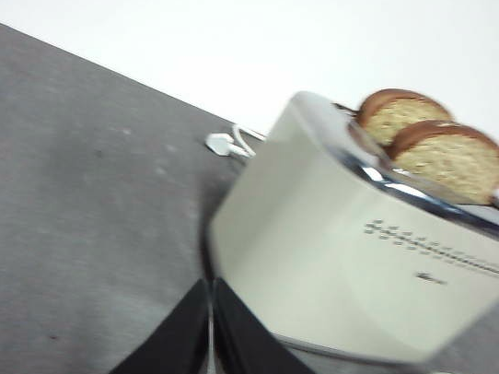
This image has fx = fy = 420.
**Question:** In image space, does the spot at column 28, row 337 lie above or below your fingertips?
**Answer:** below

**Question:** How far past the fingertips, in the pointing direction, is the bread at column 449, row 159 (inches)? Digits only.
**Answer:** 7.8

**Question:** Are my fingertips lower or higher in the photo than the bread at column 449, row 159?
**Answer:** lower

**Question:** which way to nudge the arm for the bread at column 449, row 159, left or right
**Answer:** right

